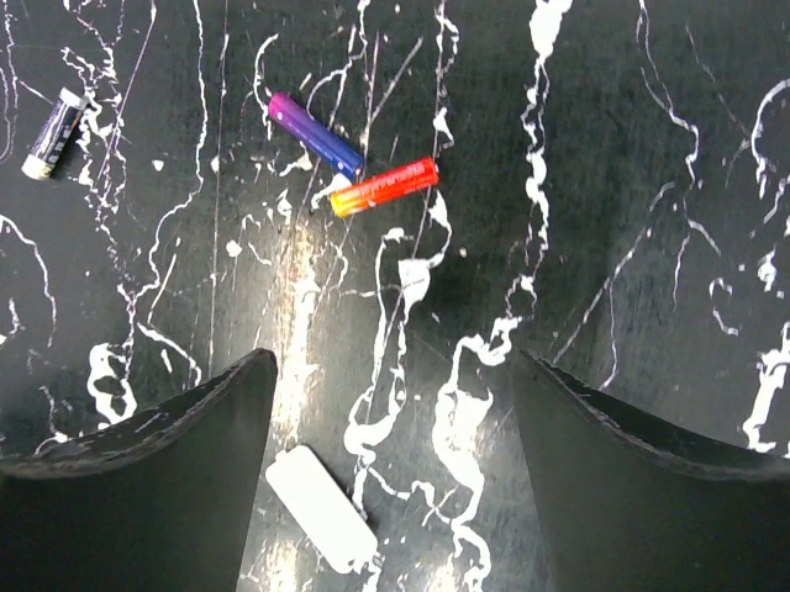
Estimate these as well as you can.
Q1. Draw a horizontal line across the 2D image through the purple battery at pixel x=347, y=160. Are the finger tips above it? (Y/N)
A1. N

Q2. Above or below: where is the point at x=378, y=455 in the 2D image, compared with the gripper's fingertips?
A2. below

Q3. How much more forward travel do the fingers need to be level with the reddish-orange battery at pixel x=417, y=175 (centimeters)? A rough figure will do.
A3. 7

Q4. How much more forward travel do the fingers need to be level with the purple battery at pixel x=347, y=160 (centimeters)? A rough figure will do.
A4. 8

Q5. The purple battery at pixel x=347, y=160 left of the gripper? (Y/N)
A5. Y

